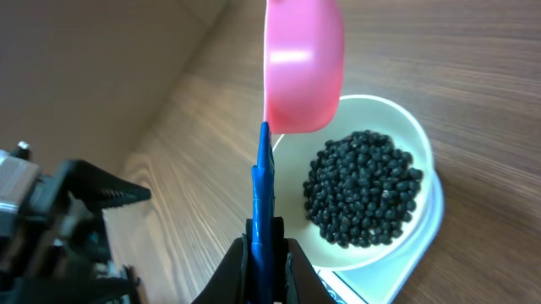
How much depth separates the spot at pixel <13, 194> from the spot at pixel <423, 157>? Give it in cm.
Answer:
4cm
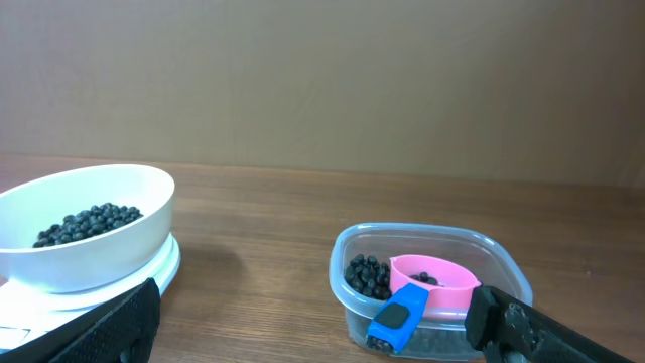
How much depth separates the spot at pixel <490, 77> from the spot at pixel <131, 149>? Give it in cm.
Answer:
13cm
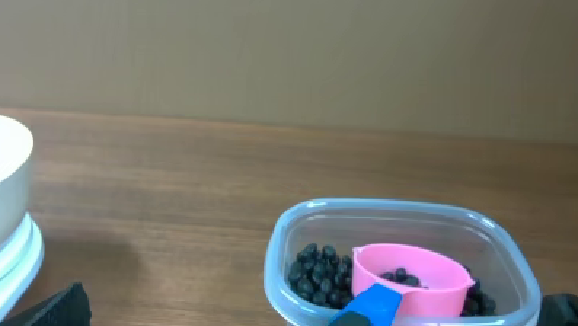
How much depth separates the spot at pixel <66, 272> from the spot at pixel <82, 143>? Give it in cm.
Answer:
19cm
